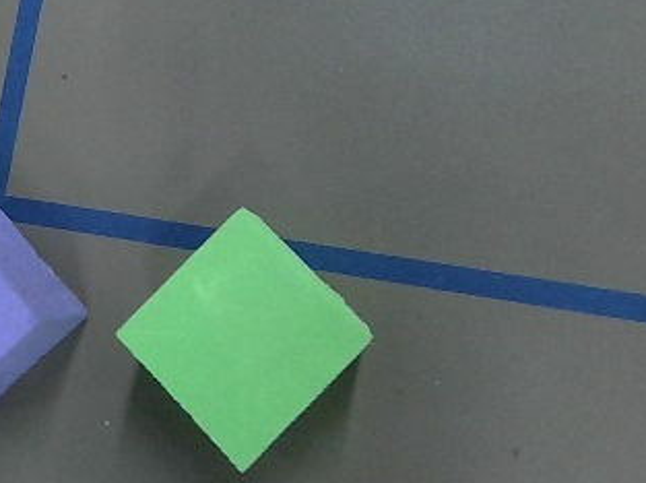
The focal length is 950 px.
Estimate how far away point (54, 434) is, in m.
0.373
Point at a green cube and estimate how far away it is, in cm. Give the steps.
Location: (242, 335)
Opposite edges: (176, 270), (309, 403)
Size in the image = √((309 - 176)² + (403 - 270)²) = 188 px
True size ≈ 6.0 cm
Depth = focal length · true size / size in the image = 950 · 6.0 / 188 = 30.3 cm
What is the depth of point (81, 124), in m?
0.389
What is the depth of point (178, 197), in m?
0.379
